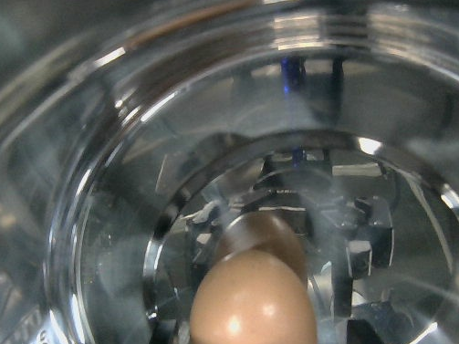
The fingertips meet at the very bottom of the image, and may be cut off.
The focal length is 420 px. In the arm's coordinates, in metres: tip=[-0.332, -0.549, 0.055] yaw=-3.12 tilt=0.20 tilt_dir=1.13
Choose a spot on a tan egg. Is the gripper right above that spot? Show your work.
Tan egg: pixel (252, 329)
Spot straight below the gripper: (262, 311)
Error right in the image ≈ -0.002 m
Error up in the image ≈ 0.027 m (measured parallel to the ground, though from here the point appears below the landing spot)
Image right, in the arm's axes = (cos(yaw), sin(yaw)) = (cos(-3.12), sin(-3.12)) = (-1.000, -0.022)
Image up, in the arm's axes = (-sin(yaw), cos(yaw)) = (0.022, -1.000)
Move = error right × image right + error up × image up = -0.002 × (-1.000, -0.022) + 0.027 × (0.022, -1.000) = (0.003, -0.027) m
New position = tip + move = (-0.332, -0.549) + (0.003, -0.027) = (-0.329, -0.576) m
Length of the move = √(0.003² + (-0.027)²) = 0.027 m
Lined up (within 0.02 m)? 0.027 ≥ 0.02, so no
